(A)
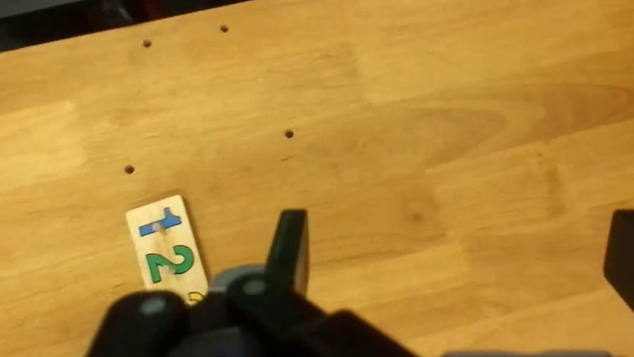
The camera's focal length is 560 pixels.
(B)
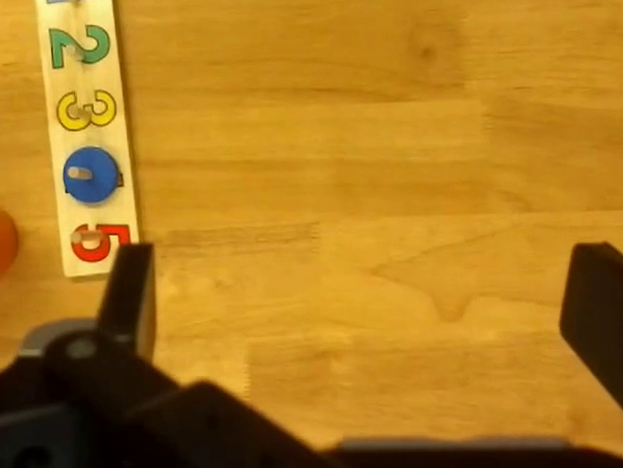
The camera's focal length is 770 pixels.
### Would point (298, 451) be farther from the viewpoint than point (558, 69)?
no

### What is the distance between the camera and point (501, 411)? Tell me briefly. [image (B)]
Roughly 52.0 cm.

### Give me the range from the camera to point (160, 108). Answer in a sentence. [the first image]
It's 57.7 cm away.

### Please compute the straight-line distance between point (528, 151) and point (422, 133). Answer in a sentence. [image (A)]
It's about 10.8 cm.

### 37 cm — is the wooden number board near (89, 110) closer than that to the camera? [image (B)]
no

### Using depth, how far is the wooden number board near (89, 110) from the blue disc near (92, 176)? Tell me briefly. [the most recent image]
Around 4.7 cm, point to point.

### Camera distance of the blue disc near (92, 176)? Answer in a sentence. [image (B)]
I'd say 50.4 cm.

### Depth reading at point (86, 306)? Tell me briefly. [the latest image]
52.2 cm or so.

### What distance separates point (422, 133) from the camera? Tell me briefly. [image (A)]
About 55.3 cm.

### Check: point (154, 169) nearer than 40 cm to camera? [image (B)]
no

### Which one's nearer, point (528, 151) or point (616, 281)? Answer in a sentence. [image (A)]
The closer one is point (616, 281).

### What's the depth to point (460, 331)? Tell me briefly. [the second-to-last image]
51.2 cm.

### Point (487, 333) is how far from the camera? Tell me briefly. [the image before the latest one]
51.0 cm.

